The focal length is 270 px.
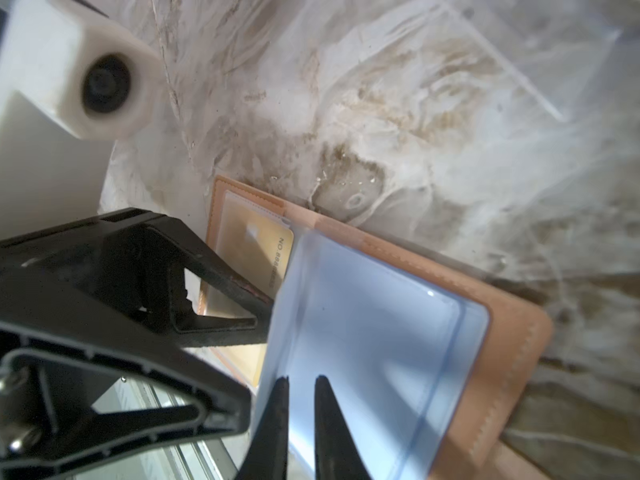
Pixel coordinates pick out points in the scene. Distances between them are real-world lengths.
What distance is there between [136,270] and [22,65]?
3.29 inches

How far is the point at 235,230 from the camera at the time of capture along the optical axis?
151 millimetres

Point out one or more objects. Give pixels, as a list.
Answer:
- clear sleeve [371,333]

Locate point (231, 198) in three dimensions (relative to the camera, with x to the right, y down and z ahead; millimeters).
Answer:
(-52, -22, 152)

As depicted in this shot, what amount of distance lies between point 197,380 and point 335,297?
0.06m

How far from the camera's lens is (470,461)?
89 mm

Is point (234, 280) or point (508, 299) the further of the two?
point (234, 280)

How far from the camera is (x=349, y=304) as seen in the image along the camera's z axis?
0.361 feet

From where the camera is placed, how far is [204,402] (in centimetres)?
8.0

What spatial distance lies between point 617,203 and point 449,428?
0.249 feet

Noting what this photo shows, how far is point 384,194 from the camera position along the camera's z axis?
0.10 m

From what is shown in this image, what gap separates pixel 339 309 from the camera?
113 mm

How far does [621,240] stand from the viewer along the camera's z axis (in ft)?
0.23

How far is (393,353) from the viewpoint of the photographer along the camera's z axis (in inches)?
3.95

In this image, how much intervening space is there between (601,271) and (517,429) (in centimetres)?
4.8

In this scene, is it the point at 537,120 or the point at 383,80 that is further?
the point at 383,80

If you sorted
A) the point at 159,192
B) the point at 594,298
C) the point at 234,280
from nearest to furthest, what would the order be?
the point at 594,298 → the point at 234,280 → the point at 159,192

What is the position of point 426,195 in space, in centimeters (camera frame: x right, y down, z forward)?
(3.7, -1.5, 9.6)
